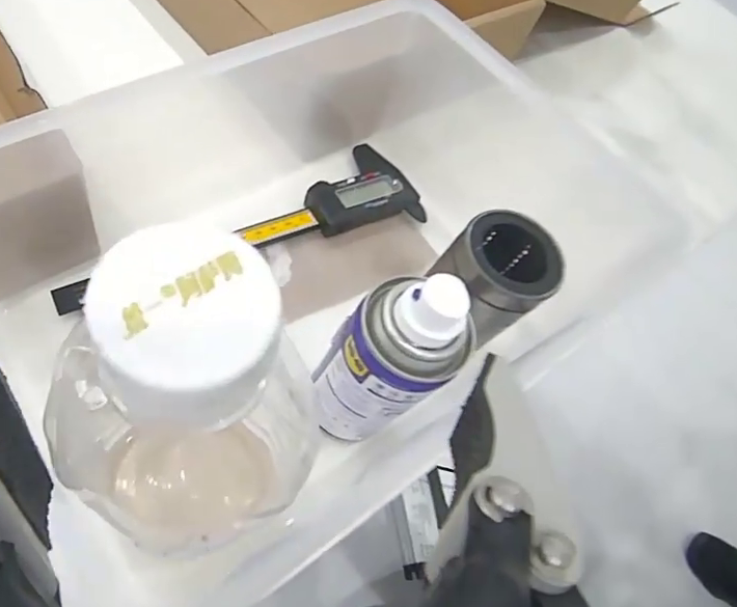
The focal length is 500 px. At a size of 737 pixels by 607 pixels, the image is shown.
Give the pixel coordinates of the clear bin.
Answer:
(456, 36)

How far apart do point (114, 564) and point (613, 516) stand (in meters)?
1.159

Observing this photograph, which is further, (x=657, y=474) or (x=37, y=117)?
(x=657, y=474)

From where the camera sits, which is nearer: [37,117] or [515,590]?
[515,590]

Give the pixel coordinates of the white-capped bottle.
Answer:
[185, 325]

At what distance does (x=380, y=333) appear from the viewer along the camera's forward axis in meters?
0.181

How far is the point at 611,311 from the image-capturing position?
0.224 m

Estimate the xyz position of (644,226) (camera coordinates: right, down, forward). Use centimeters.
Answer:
(12.9, -3.6, 26.7)

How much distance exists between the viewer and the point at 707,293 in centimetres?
156.2

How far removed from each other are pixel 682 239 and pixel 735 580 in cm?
114.3

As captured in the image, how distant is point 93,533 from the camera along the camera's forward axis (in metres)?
0.197

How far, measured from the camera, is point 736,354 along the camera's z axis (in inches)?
57.65

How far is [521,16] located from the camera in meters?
0.400

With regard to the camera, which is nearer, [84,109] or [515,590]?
[515,590]

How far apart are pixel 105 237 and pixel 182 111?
0.085 meters

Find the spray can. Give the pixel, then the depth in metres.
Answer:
(399, 358), 0.179 metres

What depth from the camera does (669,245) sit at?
0.259 m

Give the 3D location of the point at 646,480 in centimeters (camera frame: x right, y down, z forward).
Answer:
(59.9, 38.7, 118.4)

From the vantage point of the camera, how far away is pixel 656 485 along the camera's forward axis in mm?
1186

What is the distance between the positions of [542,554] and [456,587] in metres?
0.020
